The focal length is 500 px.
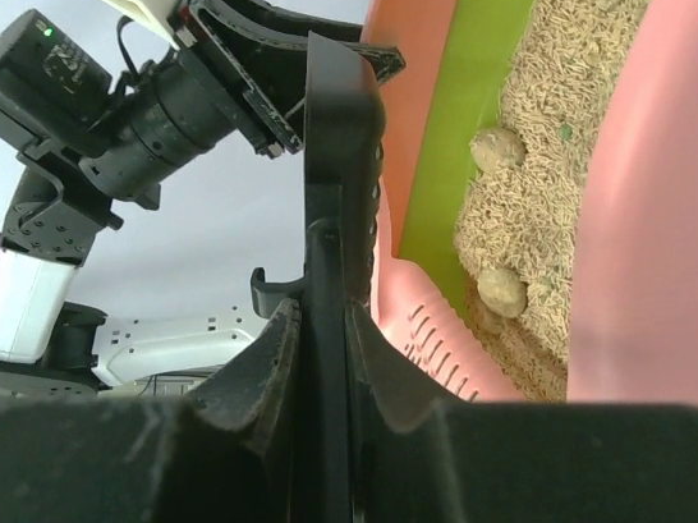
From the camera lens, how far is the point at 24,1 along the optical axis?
615mm

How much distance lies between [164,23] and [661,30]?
24.0 centimetres

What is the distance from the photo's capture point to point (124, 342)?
19.94 inches

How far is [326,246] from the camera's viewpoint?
152mm

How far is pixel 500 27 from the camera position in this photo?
1.097 feet

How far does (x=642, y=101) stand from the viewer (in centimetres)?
10.6

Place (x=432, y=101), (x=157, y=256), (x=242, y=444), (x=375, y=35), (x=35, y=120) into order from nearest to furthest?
(x=242, y=444)
(x=35, y=120)
(x=375, y=35)
(x=432, y=101)
(x=157, y=256)

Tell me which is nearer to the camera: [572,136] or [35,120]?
[35,120]

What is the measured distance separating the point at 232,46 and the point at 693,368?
9.85 inches

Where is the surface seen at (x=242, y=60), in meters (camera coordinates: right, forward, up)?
(-0.060, 0.272, 0.112)

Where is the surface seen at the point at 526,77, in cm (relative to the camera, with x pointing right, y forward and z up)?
(11.9, 33.7, 12.4)

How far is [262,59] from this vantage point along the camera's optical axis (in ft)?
0.893

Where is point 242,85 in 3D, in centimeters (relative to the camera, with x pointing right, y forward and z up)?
(-6.1, 27.7, 10.0)

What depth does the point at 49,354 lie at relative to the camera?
1.603 ft

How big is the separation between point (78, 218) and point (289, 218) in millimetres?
515

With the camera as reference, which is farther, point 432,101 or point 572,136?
point 432,101

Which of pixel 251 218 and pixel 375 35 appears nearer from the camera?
pixel 375 35

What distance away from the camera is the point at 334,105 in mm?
157

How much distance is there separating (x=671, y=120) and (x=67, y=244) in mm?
365

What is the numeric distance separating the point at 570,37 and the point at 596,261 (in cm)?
24.7

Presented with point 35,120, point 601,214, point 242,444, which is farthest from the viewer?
point 35,120

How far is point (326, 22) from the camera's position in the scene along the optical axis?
0.309 meters

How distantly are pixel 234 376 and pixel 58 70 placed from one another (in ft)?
0.859
